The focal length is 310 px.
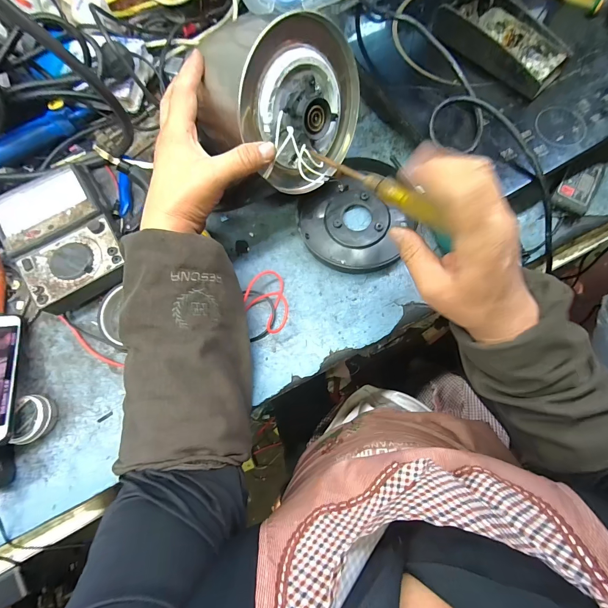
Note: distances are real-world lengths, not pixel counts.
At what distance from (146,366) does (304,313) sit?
17.8 cm

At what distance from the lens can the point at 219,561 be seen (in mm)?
225

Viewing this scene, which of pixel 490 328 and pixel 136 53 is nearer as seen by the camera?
pixel 490 328

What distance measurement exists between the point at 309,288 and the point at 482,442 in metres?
0.304

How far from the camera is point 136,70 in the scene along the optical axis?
453mm

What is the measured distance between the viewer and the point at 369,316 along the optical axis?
1.218 ft

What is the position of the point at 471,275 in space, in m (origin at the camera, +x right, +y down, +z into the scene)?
(0.128, -0.021, 0.228)

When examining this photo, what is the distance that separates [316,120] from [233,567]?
1.299ft

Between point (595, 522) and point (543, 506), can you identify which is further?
point (543, 506)

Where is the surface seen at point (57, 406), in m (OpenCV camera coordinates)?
(-0.285, 0.120, 0.376)

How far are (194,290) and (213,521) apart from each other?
19.7 centimetres

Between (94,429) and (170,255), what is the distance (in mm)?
234

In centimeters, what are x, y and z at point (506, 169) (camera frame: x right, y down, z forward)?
(23.6, -15.6, 35.1)

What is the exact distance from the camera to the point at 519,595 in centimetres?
15.1

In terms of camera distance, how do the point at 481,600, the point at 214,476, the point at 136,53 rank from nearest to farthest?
the point at 481,600
the point at 214,476
the point at 136,53

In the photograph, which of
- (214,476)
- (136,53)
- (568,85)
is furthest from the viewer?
(136,53)

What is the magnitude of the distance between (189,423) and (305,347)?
0.150 meters

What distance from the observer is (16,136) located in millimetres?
444

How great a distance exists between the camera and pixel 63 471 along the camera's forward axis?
0.353 metres

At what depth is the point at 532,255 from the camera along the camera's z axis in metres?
0.380

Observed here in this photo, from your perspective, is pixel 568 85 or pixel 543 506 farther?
pixel 568 85

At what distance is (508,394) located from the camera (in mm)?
276

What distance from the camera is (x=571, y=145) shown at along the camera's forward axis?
350mm
